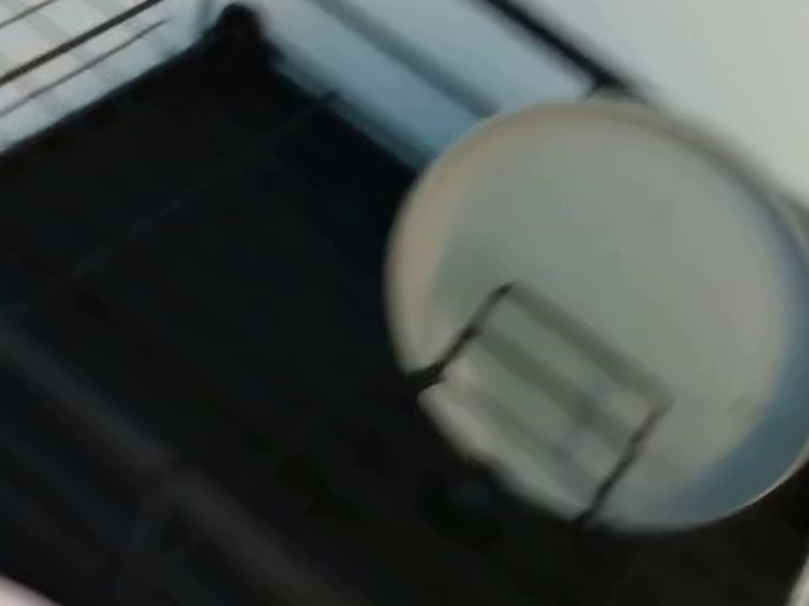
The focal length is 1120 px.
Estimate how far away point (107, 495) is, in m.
0.439
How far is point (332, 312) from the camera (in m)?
0.535
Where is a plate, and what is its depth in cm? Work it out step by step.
Location: (629, 280)
Opposite edges: (430, 168), (801, 460)
Span in pixels = sqrt((801 - 430)**2 + (460 - 168)**2) = 472 px
Physical span ~ 20.0 cm
Distance from the camera = focal length * physical span / span in pixels = 1120 * 20.0 / 472 = 47.5 cm
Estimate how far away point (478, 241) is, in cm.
50.9
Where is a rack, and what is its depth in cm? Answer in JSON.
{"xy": [109, 297], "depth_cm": 50.0}
